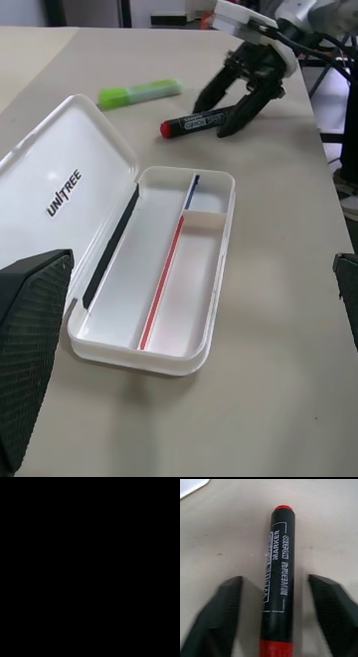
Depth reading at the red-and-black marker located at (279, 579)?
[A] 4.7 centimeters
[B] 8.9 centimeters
[B]
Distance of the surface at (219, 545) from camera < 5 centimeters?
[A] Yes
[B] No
[B]
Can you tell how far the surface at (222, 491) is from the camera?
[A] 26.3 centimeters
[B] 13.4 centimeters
[B]
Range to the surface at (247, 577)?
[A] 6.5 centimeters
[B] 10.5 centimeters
[B]
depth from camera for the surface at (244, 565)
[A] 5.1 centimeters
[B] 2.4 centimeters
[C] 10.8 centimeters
[C]
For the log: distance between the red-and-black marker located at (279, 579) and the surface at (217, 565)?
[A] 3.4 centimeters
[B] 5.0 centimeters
[B]
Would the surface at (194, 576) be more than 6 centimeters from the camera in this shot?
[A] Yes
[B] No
[A]
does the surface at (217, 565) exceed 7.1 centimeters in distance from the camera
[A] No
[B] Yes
[B]
